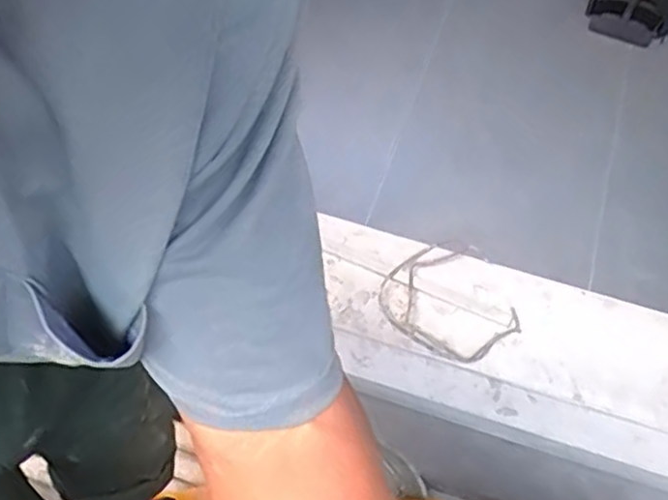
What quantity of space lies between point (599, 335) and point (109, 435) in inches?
40.46

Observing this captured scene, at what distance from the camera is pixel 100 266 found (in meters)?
0.27

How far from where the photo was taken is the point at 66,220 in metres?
0.27

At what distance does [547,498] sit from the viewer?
195.8 cm

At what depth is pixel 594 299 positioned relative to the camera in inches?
58.38

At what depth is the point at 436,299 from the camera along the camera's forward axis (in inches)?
58.47

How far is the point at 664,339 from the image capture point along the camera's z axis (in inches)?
57.48

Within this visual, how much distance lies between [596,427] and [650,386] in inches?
5.48

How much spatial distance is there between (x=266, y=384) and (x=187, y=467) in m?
1.13

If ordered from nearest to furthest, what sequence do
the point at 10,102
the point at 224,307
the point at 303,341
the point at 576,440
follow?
1. the point at 10,102
2. the point at 224,307
3. the point at 303,341
4. the point at 576,440

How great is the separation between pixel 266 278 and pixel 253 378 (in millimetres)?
46

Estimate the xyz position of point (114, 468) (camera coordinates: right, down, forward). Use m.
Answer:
(-0.272, 0.272, 0.877)

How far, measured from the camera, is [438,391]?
1.43 metres

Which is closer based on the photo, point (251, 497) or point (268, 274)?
point (268, 274)

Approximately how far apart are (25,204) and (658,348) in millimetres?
1431

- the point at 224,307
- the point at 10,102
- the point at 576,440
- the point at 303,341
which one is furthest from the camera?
the point at 576,440

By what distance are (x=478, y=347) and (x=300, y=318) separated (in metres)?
1.16

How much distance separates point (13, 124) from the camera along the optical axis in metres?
0.23

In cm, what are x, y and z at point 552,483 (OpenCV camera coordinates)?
(59.9, 64.0, 189.3)

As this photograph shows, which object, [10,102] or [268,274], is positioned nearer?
[10,102]

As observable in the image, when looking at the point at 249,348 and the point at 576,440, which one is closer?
the point at 249,348

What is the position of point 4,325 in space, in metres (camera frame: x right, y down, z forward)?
(-0.146, 0.034, 0.315)

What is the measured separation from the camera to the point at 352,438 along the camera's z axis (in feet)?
1.09
